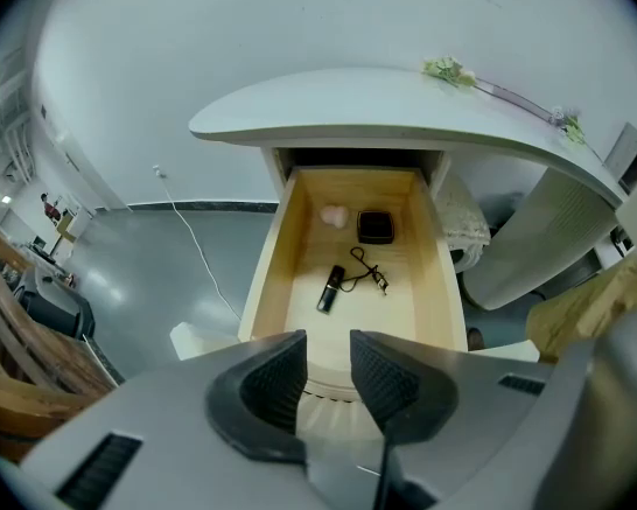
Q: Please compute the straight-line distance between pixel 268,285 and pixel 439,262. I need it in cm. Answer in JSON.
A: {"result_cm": 19.7}
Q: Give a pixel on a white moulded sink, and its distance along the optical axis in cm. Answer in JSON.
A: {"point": null, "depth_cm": null}
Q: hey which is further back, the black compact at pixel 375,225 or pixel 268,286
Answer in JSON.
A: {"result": "black compact at pixel 375,225"}
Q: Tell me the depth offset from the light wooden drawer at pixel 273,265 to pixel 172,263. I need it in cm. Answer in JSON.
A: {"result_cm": 86.6}
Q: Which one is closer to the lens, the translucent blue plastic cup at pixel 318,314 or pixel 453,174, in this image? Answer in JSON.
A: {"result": null}
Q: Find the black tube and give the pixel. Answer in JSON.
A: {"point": [330, 291]}
